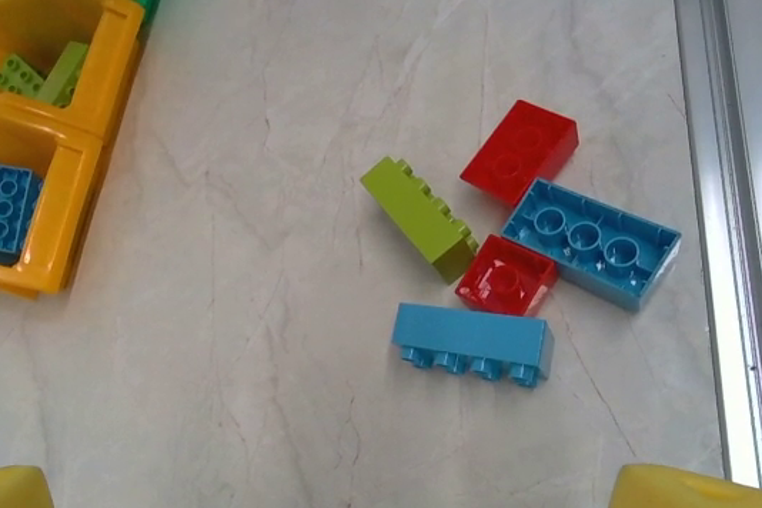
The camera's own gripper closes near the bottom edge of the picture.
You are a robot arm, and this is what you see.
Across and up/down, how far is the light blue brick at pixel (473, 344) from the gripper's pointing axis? right 6.1 cm, then down 5.2 cm
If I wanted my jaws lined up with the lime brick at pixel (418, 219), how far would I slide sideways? right 4.3 cm
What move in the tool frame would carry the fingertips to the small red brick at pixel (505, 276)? right 7.8 cm, then down 3.2 cm, then forward 15.4 cm
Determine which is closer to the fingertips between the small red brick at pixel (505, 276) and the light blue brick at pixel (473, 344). the light blue brick
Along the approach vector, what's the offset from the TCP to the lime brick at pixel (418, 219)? 18.2 cm
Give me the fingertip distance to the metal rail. 22.7 cm
